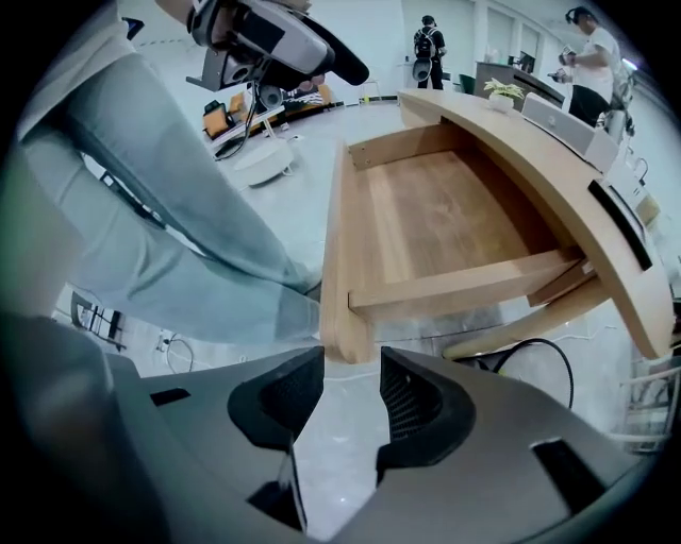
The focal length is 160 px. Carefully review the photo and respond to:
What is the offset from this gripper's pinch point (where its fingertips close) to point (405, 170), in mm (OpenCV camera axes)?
(122, -253, 174)

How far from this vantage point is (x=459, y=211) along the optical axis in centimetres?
20.1

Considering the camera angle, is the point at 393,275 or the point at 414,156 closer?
the point at 393,275

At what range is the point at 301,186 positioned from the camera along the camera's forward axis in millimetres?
937

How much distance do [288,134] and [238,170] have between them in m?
1.438

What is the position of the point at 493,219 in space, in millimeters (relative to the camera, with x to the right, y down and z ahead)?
(205, -72, 175)

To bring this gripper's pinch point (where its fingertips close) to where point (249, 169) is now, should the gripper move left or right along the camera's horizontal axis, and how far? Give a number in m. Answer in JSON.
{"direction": "left", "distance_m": 0.696}

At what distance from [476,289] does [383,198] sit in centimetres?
21.6

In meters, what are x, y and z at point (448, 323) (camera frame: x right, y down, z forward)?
(0.302, 0.161, 0.426)

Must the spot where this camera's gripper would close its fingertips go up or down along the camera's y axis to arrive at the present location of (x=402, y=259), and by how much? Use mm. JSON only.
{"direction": "up", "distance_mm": 67}

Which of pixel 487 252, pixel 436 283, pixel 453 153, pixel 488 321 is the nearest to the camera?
pixel 436 283

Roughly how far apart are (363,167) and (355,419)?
2.115 feet

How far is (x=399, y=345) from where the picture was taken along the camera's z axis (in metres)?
0.434

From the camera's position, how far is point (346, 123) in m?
1.558

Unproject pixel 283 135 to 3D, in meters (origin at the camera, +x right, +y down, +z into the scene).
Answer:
(-0.925, -1.931, 1.797)

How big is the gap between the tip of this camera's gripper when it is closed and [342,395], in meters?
0.414

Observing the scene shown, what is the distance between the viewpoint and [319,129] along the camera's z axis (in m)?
1.613

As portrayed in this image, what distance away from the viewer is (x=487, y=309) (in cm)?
40.0

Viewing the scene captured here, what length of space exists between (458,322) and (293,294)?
48.3cm

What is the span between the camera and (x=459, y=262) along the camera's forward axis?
174 millimetres

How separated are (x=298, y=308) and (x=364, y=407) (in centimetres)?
33.1

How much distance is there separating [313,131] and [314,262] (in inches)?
78.67

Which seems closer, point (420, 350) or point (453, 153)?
point (453, 153)

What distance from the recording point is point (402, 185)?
0.264 m

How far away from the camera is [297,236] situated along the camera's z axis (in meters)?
0.722

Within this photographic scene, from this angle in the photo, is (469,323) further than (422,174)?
Yes

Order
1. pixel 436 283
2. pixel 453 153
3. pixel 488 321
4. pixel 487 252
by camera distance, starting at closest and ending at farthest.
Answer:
pixel 436 283 → pixel 487 252 → pixel 453 153 → pixel 488 321
